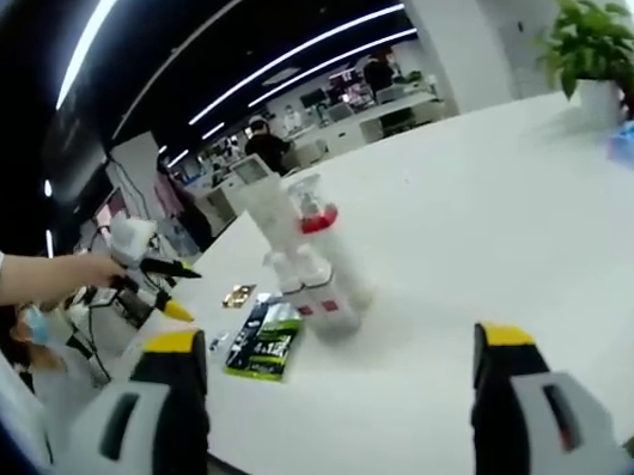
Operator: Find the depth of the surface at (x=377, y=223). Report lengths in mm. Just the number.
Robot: 451
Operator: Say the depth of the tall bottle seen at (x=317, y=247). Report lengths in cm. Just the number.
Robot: 25.7
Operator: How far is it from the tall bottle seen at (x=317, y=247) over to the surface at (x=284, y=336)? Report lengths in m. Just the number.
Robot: 0.139
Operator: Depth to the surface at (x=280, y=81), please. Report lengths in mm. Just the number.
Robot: 4436
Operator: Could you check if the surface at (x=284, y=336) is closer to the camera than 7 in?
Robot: Nope
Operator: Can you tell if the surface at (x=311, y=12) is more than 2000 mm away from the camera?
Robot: Yep
